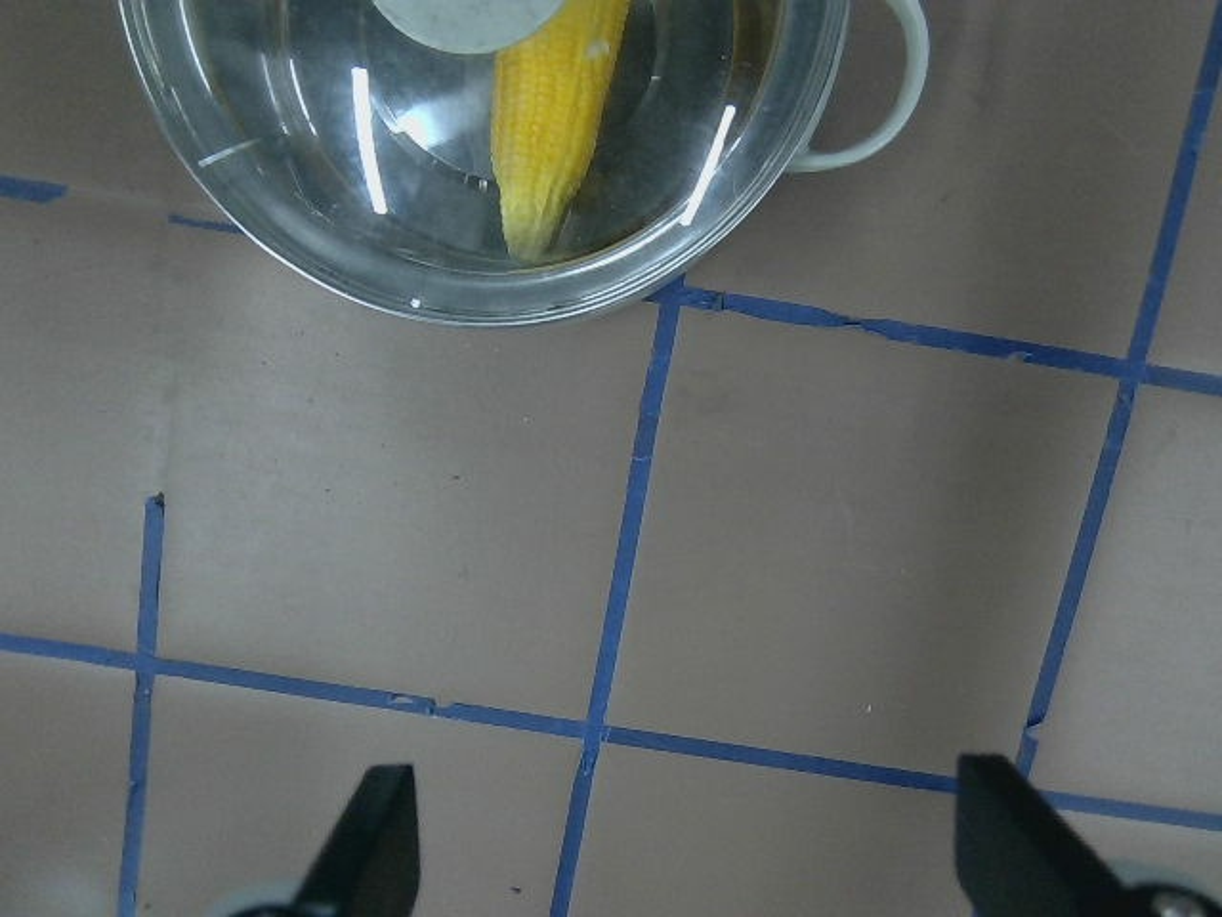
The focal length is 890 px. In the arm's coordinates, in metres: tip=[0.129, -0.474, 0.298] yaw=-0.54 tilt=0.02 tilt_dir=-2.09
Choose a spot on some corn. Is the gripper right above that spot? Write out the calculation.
Corn: at (554, 77)
Going straight down, the gripper lands at: (639, 495)
Error right in the image: about -0.030 m
Error up in the image: about 0.177 m
Image right, in the arm's axes = (cos(yaw), sin(yaw)) = (cos(-0.54), sin(-0.54)) = (0.858, -0.514)
Image up, in the arm's axes = (-sin(yaw), cos(yaw)) = (0.514, 0.858)
Move = error right * image right + error up * image up = -0.030 * (0.858, -0.514) + 0.177 * (0.514, 0.858) = (0.065, 0.167) m
New position = tip + move = (0.129, -0.474) + (0.065, 0.167) = (0.194, -0.307) m
Distance to move = sqrt(0.065^2 + 0.167^2) = 0.179 m
Lined up (within 0.02 m)? 0.179 >= 0.02, so no
